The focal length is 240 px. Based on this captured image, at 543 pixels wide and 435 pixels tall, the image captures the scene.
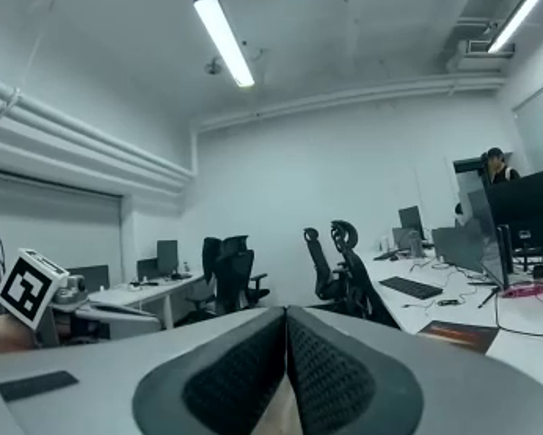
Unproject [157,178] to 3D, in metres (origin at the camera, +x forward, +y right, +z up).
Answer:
(2.920, -1.491, 0.487)

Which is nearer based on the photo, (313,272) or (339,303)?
(339,303)

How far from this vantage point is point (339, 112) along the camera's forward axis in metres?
3.185

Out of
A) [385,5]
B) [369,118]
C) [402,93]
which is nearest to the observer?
[385,5]

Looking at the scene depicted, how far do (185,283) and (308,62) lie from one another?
128.20 inches

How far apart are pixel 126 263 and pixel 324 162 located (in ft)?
9.401

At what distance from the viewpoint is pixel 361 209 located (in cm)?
304.6

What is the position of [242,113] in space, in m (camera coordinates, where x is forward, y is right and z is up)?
(3.091, -0.418, 1.434)

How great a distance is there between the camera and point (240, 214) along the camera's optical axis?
3.413 meters

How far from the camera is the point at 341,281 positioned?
2564mm

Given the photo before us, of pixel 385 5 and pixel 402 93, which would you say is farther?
pixel 402 93

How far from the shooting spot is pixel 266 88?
3.318 metres

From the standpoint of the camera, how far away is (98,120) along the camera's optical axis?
7.055ft

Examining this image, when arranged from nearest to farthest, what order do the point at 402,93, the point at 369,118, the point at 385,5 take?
1. the point at 385,5
2. the point at 402,93
3. the point at 369,118

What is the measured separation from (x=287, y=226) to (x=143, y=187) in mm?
1955

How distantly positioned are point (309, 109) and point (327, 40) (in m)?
1.039

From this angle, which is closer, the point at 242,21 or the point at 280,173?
the point at 242,21

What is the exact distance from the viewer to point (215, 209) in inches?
138.14

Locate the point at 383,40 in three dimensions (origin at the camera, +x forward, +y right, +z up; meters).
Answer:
(2.464, 1.506, 2.373)

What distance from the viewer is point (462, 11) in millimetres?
1910

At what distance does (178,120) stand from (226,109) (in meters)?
0.835

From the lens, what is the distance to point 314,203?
3190 millimetres

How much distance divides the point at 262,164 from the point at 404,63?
108.36 inches
